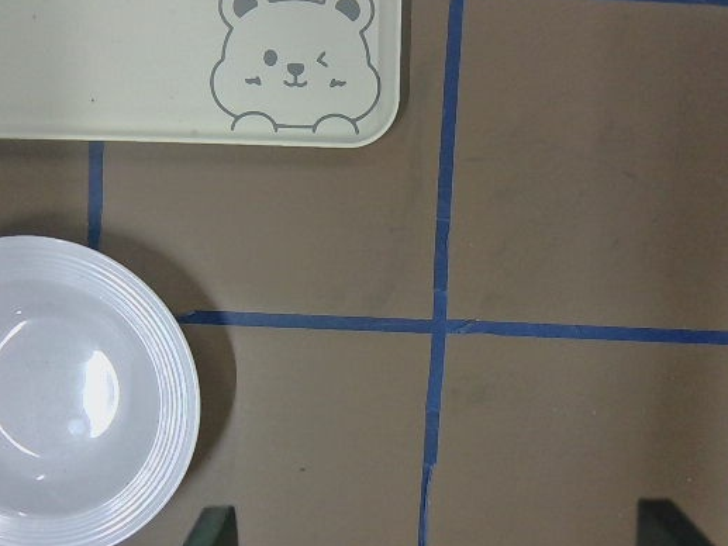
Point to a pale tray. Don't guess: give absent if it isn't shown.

102,58

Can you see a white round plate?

Yes

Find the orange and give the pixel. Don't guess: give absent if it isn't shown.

absent

